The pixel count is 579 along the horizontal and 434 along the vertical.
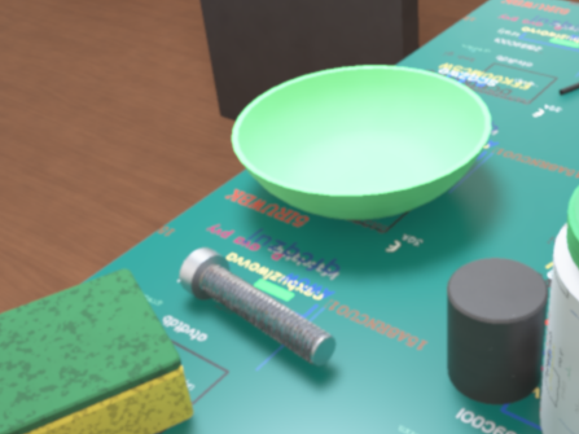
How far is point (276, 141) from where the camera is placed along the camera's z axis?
0.535 metres

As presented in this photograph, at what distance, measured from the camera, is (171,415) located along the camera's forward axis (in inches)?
14.77

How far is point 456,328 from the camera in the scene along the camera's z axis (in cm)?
35.7

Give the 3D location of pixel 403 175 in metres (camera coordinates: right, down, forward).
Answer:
(0.068, -0.025, 0.516)

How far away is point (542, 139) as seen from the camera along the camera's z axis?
0.541m

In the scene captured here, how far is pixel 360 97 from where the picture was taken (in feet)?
1.831

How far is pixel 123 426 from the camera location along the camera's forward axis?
1.201 ft

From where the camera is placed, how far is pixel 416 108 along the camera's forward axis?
1.789 ft

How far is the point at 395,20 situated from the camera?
1783 millimetres

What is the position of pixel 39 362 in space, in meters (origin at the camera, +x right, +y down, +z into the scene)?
(-0.105, 0.061, 0.371)

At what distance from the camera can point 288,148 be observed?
538 millimetres

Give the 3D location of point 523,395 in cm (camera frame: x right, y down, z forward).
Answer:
(10.1, 7.7, 36.7)
